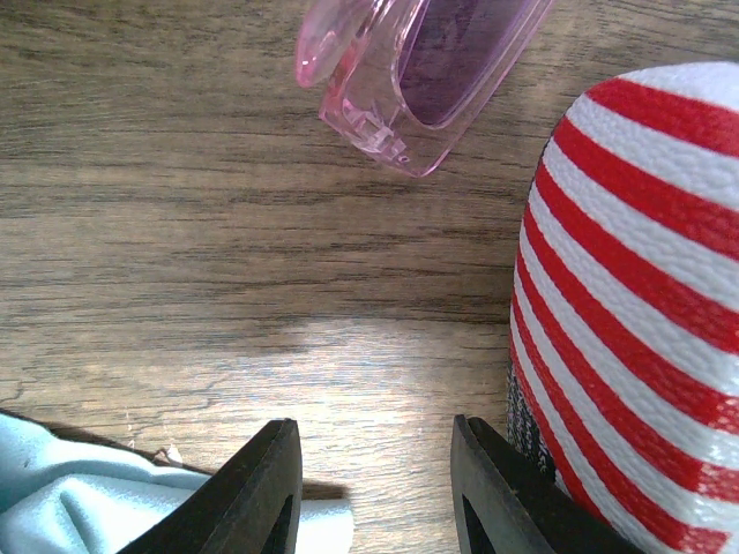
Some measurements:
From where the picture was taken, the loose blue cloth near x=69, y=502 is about 0.113 m away.
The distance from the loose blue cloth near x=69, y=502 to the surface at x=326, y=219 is 0.096 m.
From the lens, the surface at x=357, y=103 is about 0.100 m away.
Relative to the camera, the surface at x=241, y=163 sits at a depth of 0.102 m.
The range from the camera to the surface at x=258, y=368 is 0.117 m.
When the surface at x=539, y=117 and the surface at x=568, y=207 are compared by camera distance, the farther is the surface at x=539, y=117.
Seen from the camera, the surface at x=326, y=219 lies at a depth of 0.108 m.
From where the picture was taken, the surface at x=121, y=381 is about 0.113 m away.
